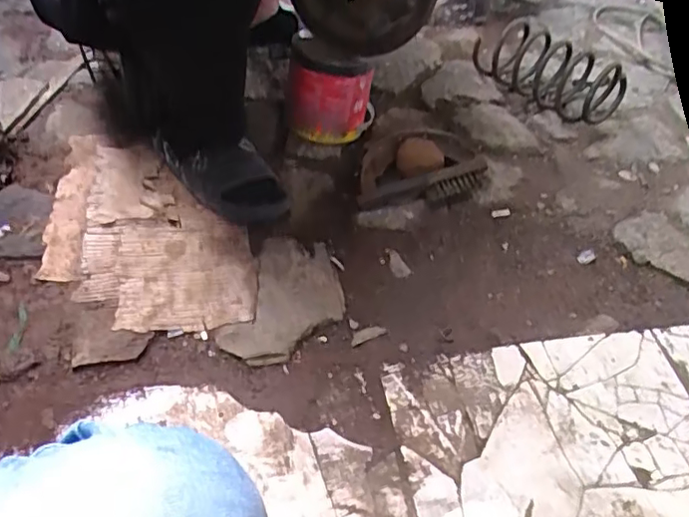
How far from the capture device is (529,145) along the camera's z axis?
1.084 metres

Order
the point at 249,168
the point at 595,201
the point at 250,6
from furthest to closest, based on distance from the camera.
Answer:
the point at 595,201
the point at 249,168
the point at 250,6

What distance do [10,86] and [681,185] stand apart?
116.7 centimetres

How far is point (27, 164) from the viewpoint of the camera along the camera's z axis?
920mm

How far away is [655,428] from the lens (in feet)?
2.471

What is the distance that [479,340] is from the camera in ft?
2.706

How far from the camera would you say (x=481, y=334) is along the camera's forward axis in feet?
2.728

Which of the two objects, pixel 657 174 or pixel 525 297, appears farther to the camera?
pixel 657 174

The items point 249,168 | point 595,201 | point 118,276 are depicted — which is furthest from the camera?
point 595,201

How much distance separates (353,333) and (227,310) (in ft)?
0.570

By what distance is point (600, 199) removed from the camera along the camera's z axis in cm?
100.2

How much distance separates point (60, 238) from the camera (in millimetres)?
850

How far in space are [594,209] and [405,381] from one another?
1.490 feet

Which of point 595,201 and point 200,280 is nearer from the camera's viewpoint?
point 200,280

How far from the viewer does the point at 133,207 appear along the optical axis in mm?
901

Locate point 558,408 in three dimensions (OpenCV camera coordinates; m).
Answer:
(0.268, 0.188, 0.759)

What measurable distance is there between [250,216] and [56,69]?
0.511m

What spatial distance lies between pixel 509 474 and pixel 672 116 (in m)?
0.834

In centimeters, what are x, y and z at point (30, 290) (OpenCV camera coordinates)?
(-42.8, 4.3, 80.9)

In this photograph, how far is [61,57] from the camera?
1053mm

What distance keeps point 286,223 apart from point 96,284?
0.943 ft

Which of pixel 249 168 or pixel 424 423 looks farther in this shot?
pixel 249 168

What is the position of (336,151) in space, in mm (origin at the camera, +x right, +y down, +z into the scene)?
(-14, -187, 1052)
